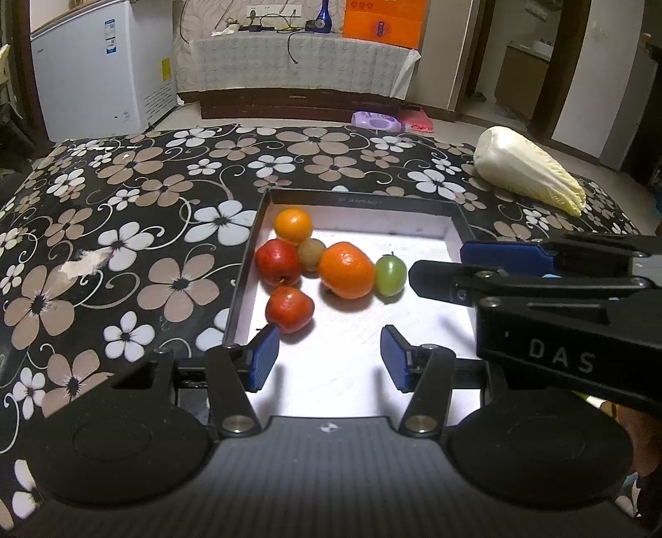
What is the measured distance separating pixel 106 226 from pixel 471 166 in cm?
49.8

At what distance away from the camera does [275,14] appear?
1.46 m

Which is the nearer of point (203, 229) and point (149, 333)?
point (149, 333)

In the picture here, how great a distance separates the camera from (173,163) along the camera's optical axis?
1.178ft

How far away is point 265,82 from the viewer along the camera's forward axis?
1.45 m

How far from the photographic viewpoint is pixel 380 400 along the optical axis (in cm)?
17.7

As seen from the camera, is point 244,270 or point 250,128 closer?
point 244,270

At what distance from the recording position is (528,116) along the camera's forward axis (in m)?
2.33

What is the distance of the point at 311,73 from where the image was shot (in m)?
1.42

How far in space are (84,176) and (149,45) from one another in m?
1.52

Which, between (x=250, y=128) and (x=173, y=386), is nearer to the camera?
(x=173, y=386)

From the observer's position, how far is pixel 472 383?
0.09 meters

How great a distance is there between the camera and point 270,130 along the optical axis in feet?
1.45

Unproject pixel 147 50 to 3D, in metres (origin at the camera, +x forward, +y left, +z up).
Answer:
(1.191, 1.013, 1.165)

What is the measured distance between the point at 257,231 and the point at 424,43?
2.04 meters

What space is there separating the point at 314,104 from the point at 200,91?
2.185 ft

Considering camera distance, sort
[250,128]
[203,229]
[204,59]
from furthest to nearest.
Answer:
1. [204,59]
2. [250,128]
3. [203,229]

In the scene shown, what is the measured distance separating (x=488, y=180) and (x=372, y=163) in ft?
0.55

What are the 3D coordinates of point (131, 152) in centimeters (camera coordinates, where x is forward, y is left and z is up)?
(37.8, 30.2, 16.4)

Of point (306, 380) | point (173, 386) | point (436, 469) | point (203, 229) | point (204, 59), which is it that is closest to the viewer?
point (436, 469)

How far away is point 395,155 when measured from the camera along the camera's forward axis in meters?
0.42

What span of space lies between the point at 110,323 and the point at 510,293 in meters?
0.26

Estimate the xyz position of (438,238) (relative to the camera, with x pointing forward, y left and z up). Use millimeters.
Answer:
(288, -105, 21)
